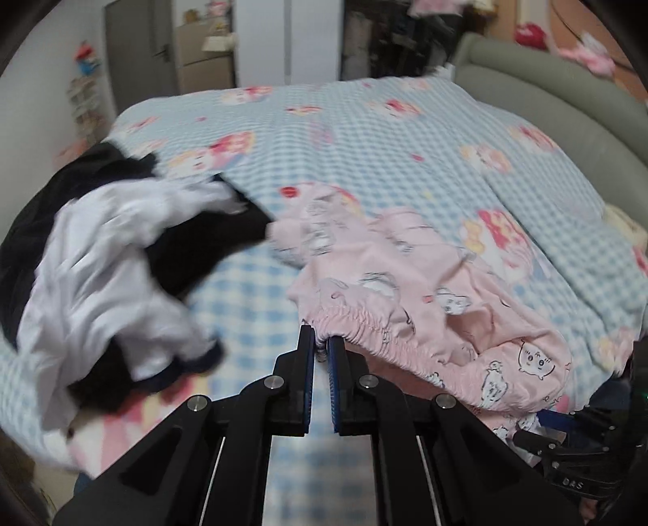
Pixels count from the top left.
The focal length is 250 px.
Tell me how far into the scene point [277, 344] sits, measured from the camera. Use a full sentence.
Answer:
The distance between the lens and point [277, 344] is 19.7 centimeters.
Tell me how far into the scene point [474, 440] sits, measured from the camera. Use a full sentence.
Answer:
The distance between the lens and point [474, 440] is 4.7 centimeters.
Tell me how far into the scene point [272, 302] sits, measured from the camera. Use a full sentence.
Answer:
The distance between the lens and point [272, 302] is 22.1 centimeters.
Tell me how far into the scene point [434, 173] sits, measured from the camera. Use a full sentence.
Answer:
The distance between the lens and point [434, 173] is 41.8 centimeters.
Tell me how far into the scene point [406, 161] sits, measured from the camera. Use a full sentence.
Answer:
The distance between the lens and point [406, 161] is 43.8 centimeters.
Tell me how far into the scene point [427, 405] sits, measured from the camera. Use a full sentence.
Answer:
The distance between the lens and point [427, 405] is 6.5 centimeters.
